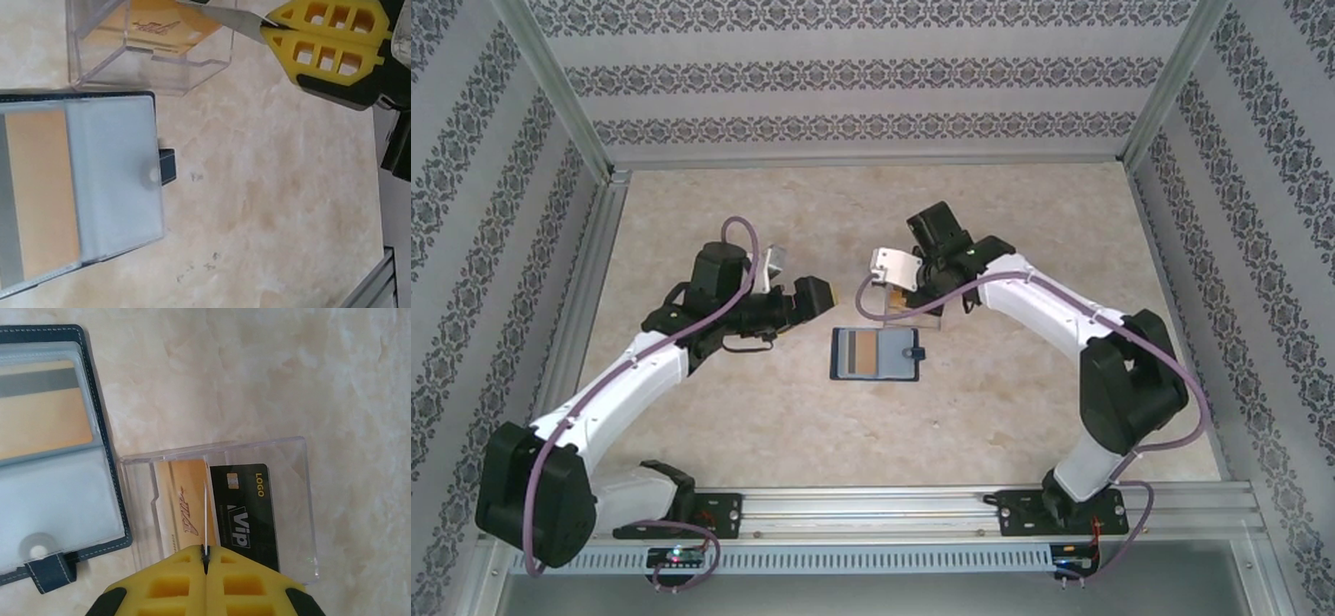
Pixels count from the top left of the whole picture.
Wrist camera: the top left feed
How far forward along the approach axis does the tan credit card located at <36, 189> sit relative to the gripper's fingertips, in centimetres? ~13.5 centimetres
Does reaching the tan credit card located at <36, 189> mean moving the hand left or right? left
